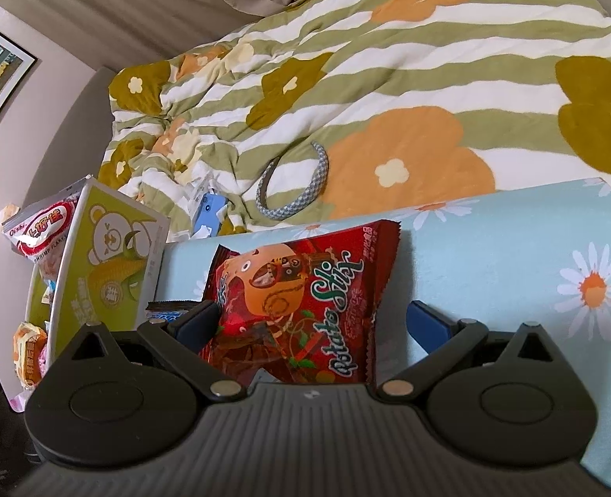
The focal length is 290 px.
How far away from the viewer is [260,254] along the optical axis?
0.13 metres

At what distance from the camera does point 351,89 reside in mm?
477

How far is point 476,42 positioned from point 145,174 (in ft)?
2.96

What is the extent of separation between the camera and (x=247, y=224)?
1.755 ft

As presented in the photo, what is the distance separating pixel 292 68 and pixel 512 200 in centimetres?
65.3

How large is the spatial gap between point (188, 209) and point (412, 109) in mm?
497

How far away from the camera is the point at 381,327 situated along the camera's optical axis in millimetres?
164

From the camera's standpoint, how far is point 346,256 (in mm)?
131

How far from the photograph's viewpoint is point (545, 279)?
11.8cm

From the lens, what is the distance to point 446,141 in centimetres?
36.7

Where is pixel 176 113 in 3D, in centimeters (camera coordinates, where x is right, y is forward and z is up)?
(-48.6, 93.7, 50.1)

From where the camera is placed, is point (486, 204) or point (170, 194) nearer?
point (486, 204)

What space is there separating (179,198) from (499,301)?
2.278ft

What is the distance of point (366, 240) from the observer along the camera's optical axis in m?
0.14

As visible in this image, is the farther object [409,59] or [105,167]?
[105,167]

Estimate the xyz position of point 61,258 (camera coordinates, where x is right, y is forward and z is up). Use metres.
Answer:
(-0.234, 0.208, -0.013)

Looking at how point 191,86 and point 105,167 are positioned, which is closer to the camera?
point 191,86
